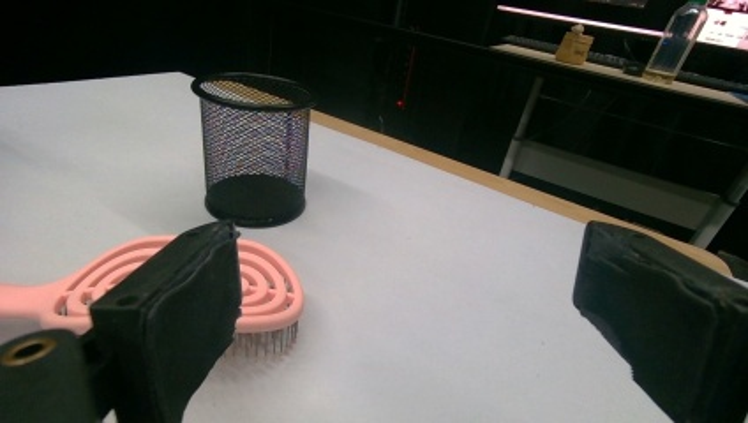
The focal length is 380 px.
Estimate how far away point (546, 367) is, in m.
0.23
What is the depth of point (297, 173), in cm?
30.0
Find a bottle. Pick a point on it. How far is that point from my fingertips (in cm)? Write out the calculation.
Where the fingertips would meet: pixel (403, 241), depth: about 11.2 cm
Bottle: pixel (671, 36), depth: about 102.8 cm
Forward = object depth - fingertip depth = 102.8 - 11.2 = 91.6 cm
Right of the fingertips: about 80.0 cm
Down from the fingertips: about -48.7 cm
Distance = sqrt(forward^2 + right^2 + down^2) = sqrt(91.6^2 + 80.0^2 + (-48.7)^2) = 131.0 cm
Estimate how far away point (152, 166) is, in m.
0.36
